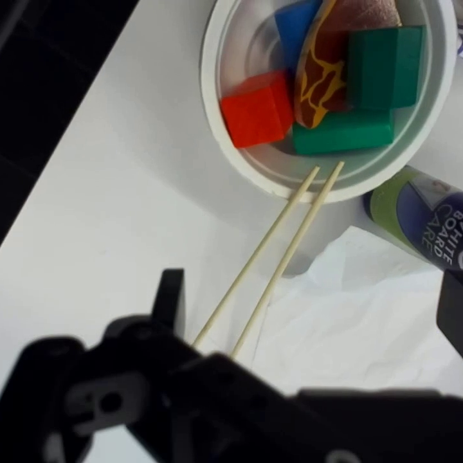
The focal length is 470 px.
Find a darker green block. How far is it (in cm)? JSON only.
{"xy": [386, 49], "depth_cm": 24.5}
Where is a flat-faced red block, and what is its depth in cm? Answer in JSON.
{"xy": [257, 110], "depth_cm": 26.1}
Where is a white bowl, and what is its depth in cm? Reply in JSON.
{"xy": [240, 47], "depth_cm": 31.1}
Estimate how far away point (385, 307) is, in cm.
42.0
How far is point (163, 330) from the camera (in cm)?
11.8
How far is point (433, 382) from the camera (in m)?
0.469
